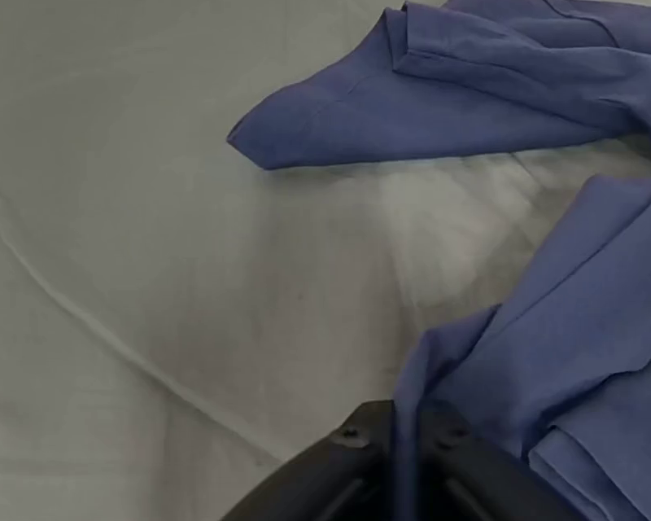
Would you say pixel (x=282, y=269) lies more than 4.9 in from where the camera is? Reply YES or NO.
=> YES
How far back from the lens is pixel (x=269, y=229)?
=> 7.2 in.
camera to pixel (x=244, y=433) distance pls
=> 6.0 in.
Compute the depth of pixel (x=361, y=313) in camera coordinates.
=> Looks like 6.5 in.
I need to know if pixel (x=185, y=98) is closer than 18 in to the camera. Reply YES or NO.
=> YES
